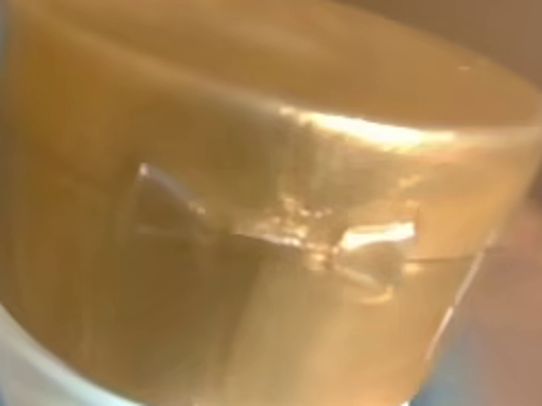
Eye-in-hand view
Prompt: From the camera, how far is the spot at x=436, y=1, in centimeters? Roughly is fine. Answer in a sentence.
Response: In this image, the depth of the spot at x=436, y=1 is roughly 53 centimeters.

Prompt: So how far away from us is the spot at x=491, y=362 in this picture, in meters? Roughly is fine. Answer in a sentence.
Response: Relative to the camera, the spot at x=491, y=362 sits at a depth of 0.54 meters.

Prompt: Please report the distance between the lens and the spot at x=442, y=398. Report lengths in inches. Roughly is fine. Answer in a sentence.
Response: From the lens, the spot at x=442, y=398 is about 21 inches away.

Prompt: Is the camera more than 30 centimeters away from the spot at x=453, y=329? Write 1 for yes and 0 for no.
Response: 1

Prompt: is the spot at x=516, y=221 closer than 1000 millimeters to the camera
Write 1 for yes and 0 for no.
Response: 1

